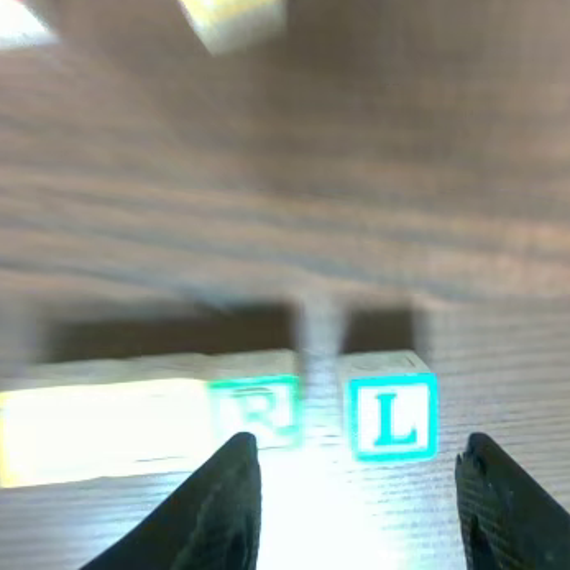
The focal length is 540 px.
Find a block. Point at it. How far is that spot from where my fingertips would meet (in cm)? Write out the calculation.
Where the fingertips would meet: pixel (349, 463), depth ≈ 9.5 cm
Block: pixel (390, 381), depth ≈ 17.6 cm
Ahead = object depth − fingertip depth = 17.6 − 9.5 = 8.1 cm
Right of the fingertips ≈ 1.2 cm
Down from the fingertips ≈ 0.2 cm
Straight-line distance = √(ahead² + right² + down²) = √(8.1² + 1.2² + 0.2²) = 8.2 cm
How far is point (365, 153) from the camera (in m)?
0.196
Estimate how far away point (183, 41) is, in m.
0.183
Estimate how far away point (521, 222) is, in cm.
20.8
